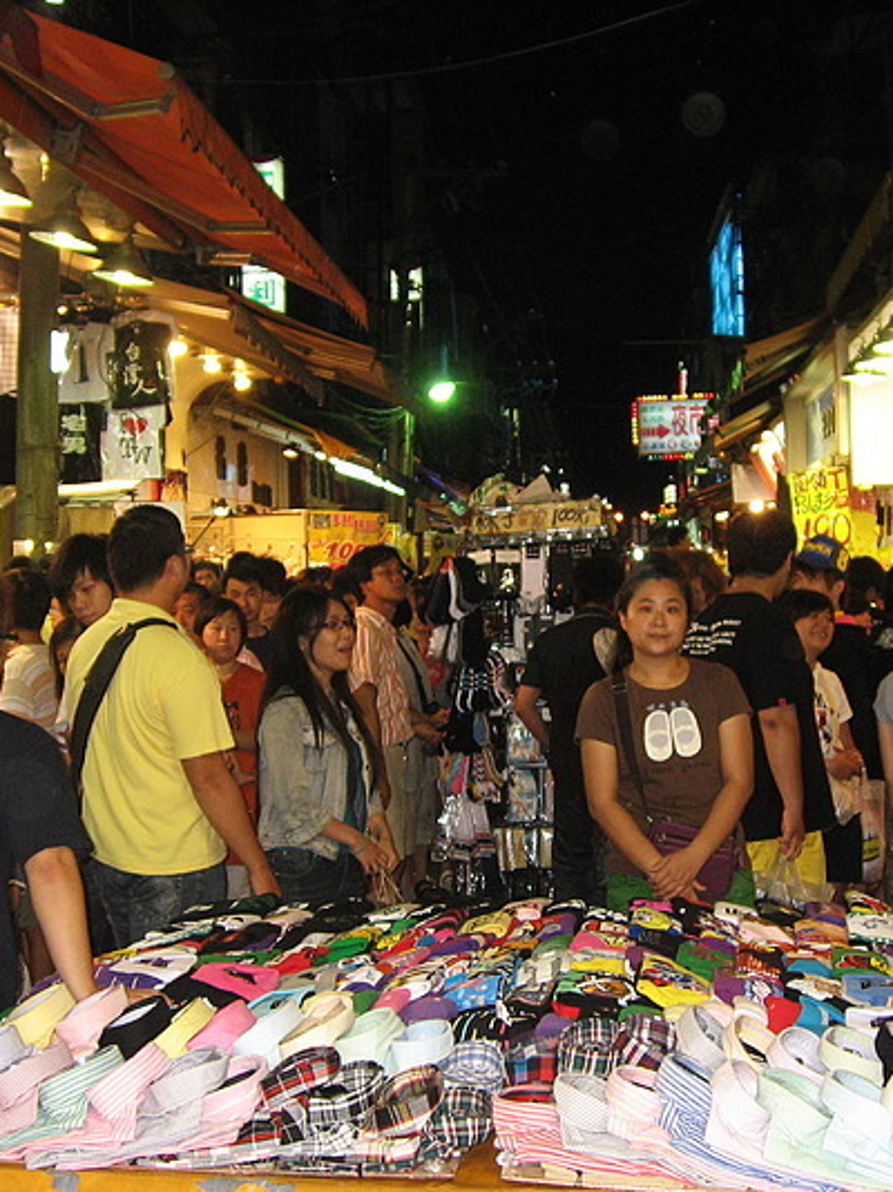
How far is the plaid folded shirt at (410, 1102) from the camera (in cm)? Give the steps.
Edges: (373, 1101), (440, 1101)
Physical span: about 12.6 cm
Apparent span = 440 - 373 = 67 px
Focal length: about 1260 px
Depth = focal length * physical span / apparent span = 1260 * 12.6 / 67 = 237.0 cm
